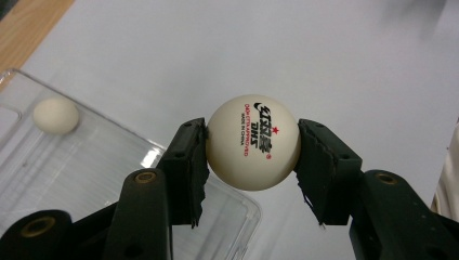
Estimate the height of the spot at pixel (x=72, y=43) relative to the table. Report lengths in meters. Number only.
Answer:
0.000
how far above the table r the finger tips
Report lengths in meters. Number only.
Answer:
0.150
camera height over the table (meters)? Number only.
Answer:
0.262
